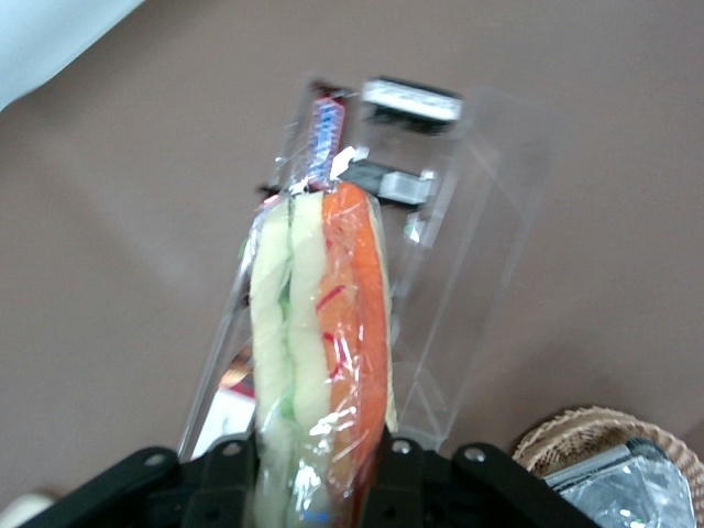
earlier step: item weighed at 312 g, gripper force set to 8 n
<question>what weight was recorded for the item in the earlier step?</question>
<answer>312 g</answer>
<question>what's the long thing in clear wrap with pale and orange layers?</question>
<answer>looks like a wrapped sandwich</answer>
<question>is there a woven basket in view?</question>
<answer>yes, at the lower right</answer>
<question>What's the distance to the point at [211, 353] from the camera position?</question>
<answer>51.1cm</answer>
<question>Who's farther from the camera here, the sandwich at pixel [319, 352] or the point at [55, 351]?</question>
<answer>the point at [55, 351]</answer>
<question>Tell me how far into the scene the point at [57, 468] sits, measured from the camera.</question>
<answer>52.4cm</answer>
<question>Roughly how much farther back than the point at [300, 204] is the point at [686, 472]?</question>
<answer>29.7cm</answer>
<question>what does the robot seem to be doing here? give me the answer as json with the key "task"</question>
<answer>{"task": "picking up or placing a plastic-wrapped sandwich with the gripper"}</answer>
